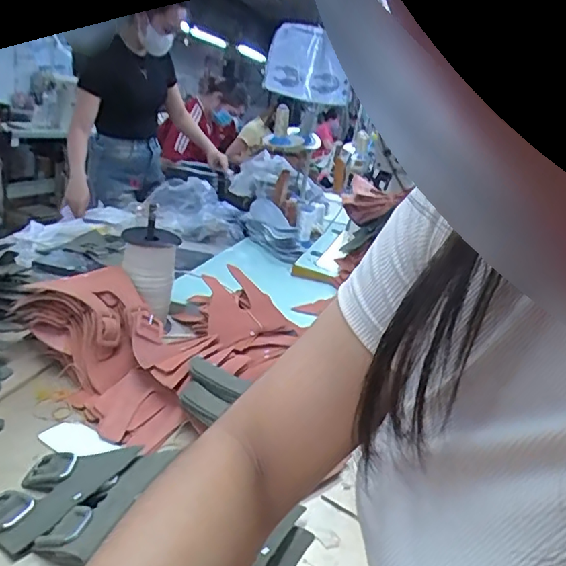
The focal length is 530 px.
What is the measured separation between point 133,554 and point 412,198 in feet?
0.77

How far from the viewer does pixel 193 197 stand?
157.3cm

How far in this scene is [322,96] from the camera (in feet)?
5.62

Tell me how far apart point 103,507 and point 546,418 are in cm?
44.0

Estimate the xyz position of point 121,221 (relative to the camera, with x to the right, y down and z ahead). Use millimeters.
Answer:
(-495, -188, 1628)

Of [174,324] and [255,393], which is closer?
[255,393]

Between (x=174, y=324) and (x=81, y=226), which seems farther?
(x=81, y=226)

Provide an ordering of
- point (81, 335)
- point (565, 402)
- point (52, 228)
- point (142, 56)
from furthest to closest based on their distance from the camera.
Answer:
point (142, 56), point (52, 228), point (81, 335), point (565, 402)

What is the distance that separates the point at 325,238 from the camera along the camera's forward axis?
5.138 feet

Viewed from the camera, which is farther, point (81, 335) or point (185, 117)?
point (185, 117)

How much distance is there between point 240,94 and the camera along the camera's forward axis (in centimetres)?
260.7

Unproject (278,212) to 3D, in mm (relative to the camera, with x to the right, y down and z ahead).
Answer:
(-13, -205, 1536)

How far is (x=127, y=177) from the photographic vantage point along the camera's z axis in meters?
1.95

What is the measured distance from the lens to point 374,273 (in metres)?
0.31

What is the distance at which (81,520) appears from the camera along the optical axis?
0.49 meters

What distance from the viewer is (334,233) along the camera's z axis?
164.1cm

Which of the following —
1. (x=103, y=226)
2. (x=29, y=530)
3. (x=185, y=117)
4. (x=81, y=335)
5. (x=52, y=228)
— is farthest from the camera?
(x=185, y=117)

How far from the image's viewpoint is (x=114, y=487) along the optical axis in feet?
1.73

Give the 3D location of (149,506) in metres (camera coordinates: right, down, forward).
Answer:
(-0.070, 0.117, 0.279)

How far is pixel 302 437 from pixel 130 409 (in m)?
0.43

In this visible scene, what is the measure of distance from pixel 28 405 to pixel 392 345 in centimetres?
59.3

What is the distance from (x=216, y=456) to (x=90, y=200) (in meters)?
1.59

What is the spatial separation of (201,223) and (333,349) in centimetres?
126.7
